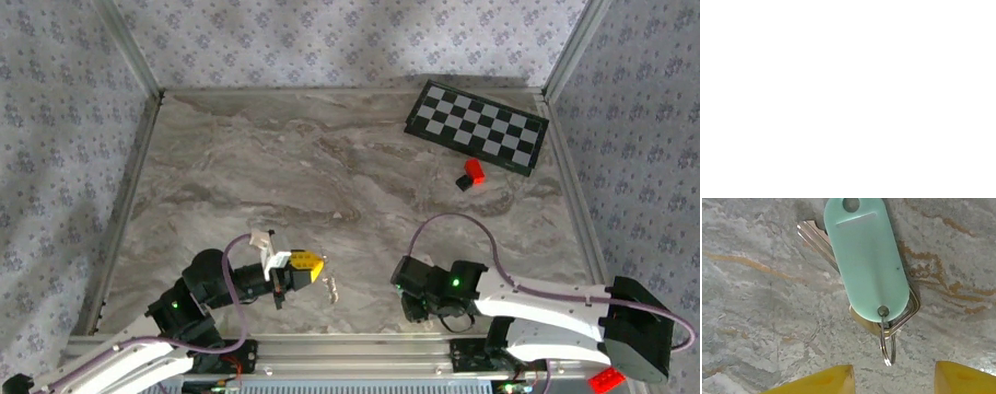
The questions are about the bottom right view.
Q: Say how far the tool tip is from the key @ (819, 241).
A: 2.1in
